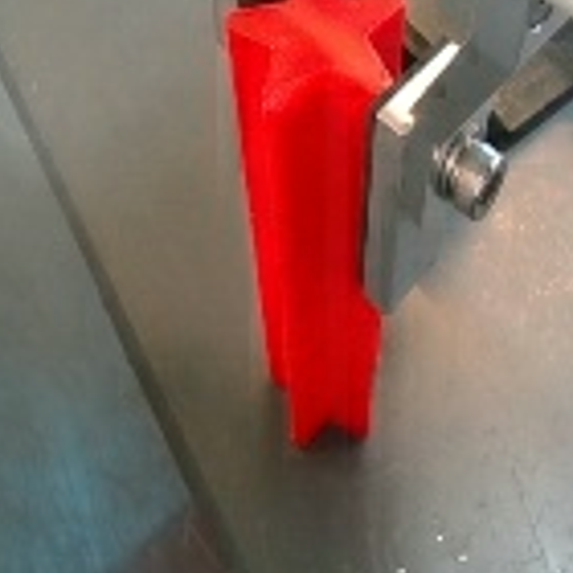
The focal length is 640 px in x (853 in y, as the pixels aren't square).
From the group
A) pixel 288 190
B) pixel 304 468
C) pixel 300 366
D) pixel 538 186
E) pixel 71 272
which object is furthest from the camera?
pixel 538 186

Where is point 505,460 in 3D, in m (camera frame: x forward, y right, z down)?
(0.185, 0.065, 0.039)

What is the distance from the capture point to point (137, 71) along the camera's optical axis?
279mm

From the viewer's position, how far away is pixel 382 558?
0.576 ft

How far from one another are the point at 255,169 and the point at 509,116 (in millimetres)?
135

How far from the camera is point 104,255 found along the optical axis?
234mm

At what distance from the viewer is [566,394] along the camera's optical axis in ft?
0.63

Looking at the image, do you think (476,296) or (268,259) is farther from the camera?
(476,296)

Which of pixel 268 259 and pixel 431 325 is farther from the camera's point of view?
pixel 431 325

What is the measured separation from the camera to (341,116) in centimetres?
11.6

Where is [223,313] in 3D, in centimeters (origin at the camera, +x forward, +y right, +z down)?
(21.8, -2.1, 0.7)

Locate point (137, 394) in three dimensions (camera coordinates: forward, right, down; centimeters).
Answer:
(18.9, -4.4, 2.4)

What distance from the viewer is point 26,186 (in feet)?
0.75

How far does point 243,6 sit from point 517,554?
129 millimetres

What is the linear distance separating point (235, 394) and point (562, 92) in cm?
15.2

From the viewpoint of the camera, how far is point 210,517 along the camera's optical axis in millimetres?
186

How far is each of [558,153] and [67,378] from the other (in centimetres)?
18.2

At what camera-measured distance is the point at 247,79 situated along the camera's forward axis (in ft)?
0.42

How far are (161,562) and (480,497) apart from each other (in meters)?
0.09

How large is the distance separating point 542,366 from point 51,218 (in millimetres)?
168

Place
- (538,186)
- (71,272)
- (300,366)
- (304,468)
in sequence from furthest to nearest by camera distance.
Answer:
1. (538,186)
2. (71,272)
3. (304,468)
4. (300,366)

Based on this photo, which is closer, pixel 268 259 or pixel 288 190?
pixel 288 190

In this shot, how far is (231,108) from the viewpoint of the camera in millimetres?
263
